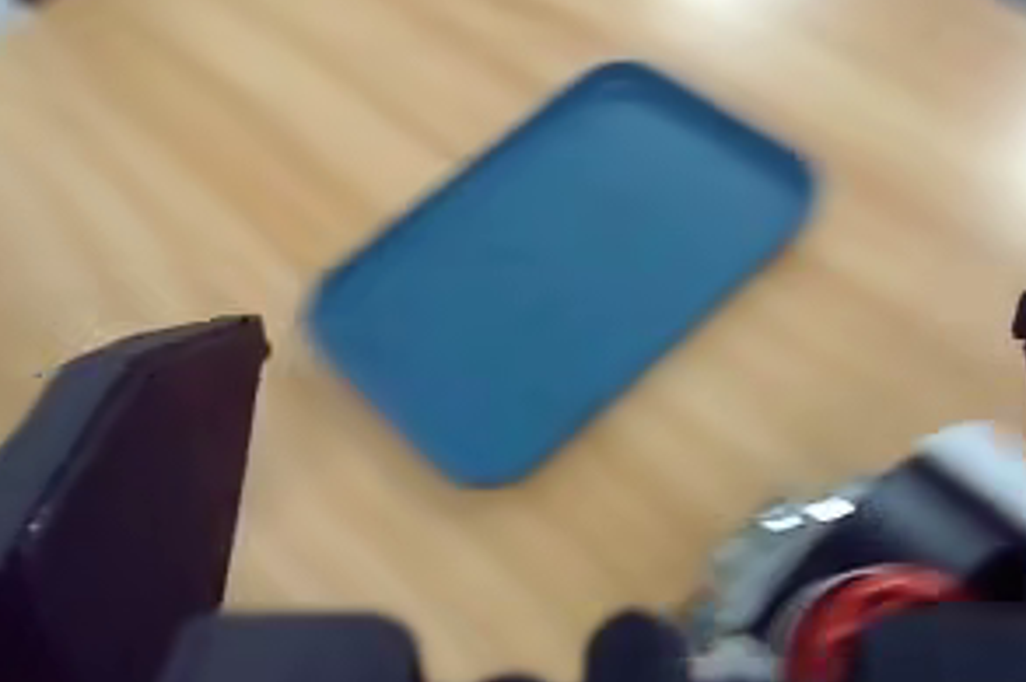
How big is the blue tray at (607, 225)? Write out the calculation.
Physical span ≈ 23.9 cm
Edge pixels: (384, 413), (726, 113)
Apparent span = √((726 - 384)² + (413 - 113)²) = 455 px
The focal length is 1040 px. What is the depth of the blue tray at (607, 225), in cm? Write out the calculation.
Distance = focal length × physical span / apparent span = 1040 × 23.9 / 455 = 54.6 cm
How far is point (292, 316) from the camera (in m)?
0.54
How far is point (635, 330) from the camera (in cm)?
49.3
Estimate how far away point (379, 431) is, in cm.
48.8
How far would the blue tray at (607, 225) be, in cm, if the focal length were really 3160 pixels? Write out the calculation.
Distance = focal length × physical span / apparent span = 3160 × 23.9 / 455 = 166.0 cm
